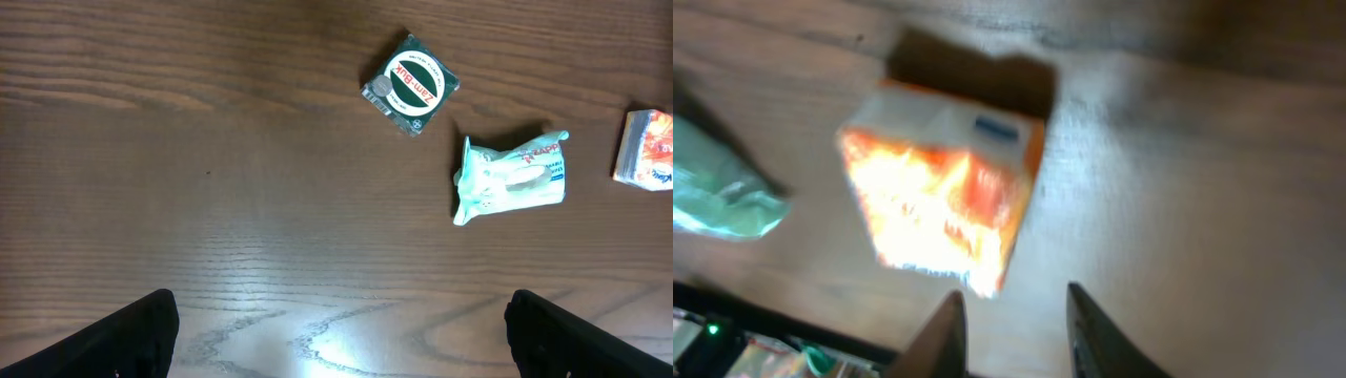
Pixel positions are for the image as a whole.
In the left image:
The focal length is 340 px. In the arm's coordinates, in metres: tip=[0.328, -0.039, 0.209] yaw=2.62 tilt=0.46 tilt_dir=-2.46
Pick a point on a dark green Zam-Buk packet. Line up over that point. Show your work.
Dark green Zam-Buk packet: pixel (410, 84)
Going straight down, the gripper lands at: (294, 219)
Error right in the image ≈ 0.096 m
Error up in the image ≈ 0.121 m
Image right, in the arm's axes = (cos(yaw), sin(yaw)) = (cos(2.62), sin(2.62)) = (-0.867, 0.498)
Image up, in the arm's axes = (-sin(yaw), cos(yaw)) = (-0.498, -0.867)
Move = error right * image right + error up * image up = 0.096 * (-0.867, 0.498) + 0.121 * (-0.498, -0.867) = (-0.143, -0.057) m
New position = tip + move = (0.328, -0.039) + (-0.143, -0.057) = (0.185, -0.096) m
Distance to move = sqrt((-0.143)^2 + (-0.057)^2) = 0.154 m
Lined up before moving (within 0.02 m)? 0.154 >= 0.02, so no
